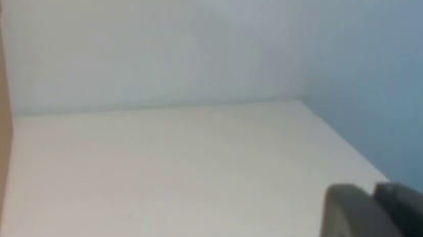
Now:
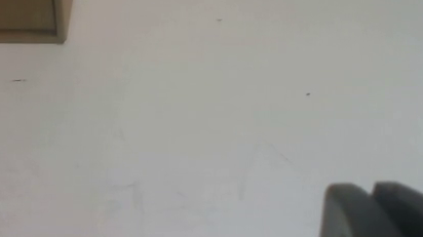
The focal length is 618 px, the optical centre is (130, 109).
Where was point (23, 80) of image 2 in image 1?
out of view
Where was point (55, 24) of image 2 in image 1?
out of view
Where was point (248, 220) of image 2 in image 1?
out of view
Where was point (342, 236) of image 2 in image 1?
on the gripper
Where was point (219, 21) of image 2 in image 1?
out of view
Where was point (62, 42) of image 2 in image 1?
out of view
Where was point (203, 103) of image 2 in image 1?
out of view
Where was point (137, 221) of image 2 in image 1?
out of view
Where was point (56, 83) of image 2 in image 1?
out of view
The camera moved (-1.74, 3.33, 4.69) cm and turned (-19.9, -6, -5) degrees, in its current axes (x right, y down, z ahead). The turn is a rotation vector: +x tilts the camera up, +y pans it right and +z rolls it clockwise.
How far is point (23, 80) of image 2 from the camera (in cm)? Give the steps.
In image 1: out of view, so can't triangulate
Depth by eye: about 37.5 cm
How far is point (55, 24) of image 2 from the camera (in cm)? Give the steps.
In image 1: out of view, so can't triangulate
Depth by eye: about 39.8 cm
